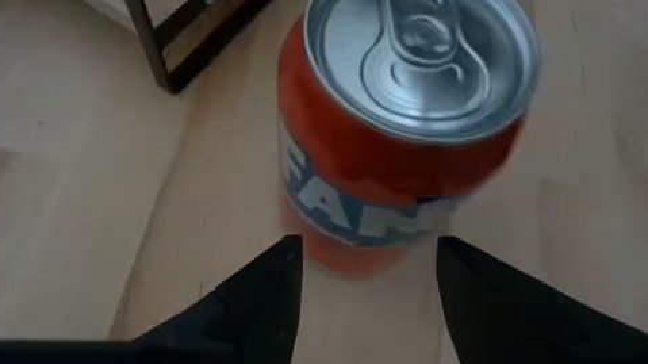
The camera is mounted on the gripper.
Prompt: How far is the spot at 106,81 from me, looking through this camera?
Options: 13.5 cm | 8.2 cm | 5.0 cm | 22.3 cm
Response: 22.3 cm

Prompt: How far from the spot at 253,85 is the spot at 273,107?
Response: 1.7 cm

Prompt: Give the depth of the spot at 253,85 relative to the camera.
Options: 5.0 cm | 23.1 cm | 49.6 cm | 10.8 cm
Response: 23.1 cm

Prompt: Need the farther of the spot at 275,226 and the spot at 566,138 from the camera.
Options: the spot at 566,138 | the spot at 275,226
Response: the spot at 566,138

